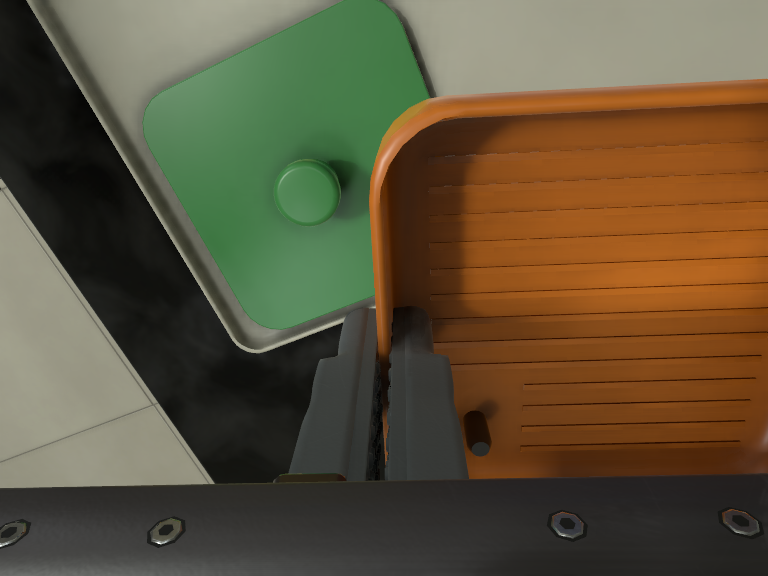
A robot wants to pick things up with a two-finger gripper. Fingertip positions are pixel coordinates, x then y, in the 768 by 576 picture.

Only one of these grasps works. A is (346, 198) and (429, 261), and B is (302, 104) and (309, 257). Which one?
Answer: B

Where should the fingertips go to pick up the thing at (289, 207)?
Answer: [[267, 151], [357, 217]]

